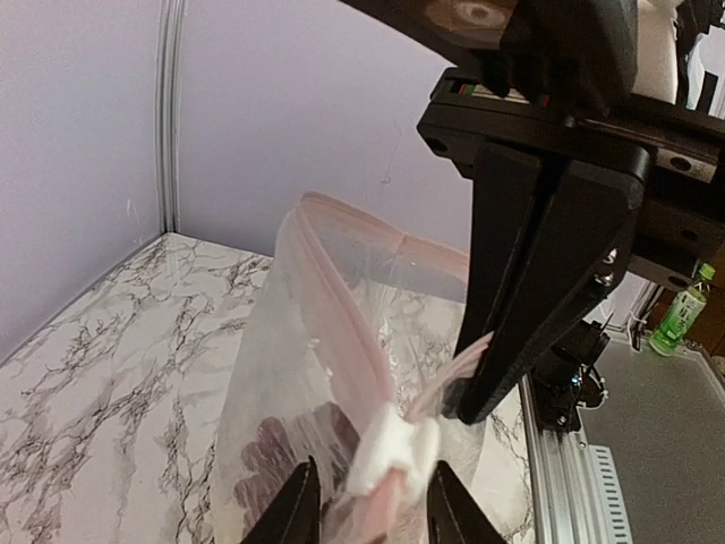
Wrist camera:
Aligning with the white slider at (391,452). Lateral correction? Vertical correction? No need to be exact. Answer: Right: 4 mm / up: 15 mm.
How far off is the white slider at (391,452) from whoever took this picture? No need to be exact. Answer: 84 mm.
